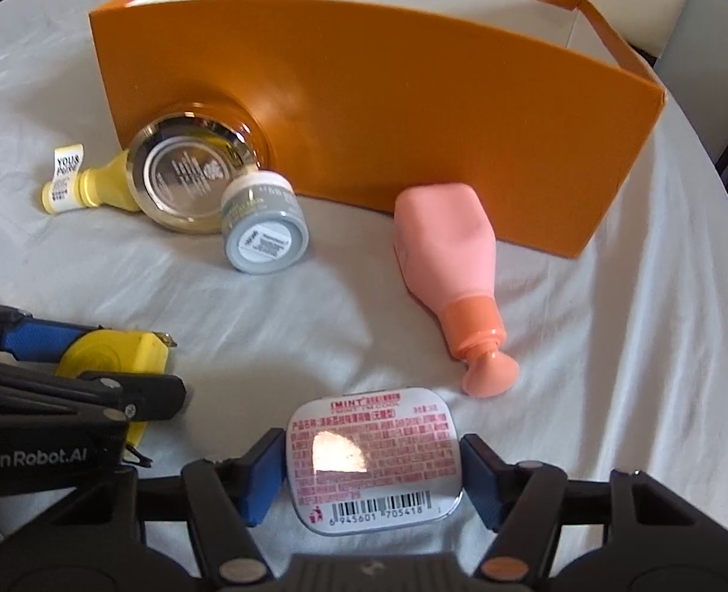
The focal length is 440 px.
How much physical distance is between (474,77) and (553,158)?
5.5 cm

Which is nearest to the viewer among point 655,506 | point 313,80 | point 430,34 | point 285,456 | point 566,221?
point 655,506

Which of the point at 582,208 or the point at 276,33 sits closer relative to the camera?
the point at 276,33

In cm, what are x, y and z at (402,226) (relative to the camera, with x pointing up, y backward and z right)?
(3.2, -20.6, 1.8)

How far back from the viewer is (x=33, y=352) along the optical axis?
0.502 feet

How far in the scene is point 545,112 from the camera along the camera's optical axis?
0.177 metres

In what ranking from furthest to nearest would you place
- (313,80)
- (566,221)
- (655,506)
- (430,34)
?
(566,221), (313,80), (430,34), (655,506)

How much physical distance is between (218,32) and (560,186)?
184 millimetres

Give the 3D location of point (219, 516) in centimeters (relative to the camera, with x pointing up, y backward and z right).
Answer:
(-3.8, -6.8, -2.6)

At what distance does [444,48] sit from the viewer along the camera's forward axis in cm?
16.7

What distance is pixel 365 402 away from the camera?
0.429 ft

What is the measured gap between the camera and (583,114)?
0.564ft

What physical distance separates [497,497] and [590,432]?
0.379 ft

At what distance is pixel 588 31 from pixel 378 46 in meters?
0.208

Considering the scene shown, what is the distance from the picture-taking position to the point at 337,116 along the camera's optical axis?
207 millimetres

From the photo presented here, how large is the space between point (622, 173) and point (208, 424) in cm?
22.5

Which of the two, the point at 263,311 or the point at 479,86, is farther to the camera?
the point at 263,311

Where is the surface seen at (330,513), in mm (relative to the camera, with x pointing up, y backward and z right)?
(-62, -117, -10)

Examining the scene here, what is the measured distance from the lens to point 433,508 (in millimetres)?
118

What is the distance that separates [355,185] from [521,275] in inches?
4.04

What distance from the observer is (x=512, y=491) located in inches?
3.51

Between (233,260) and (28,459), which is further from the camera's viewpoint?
(233,260)

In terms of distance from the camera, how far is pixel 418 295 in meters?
0.210
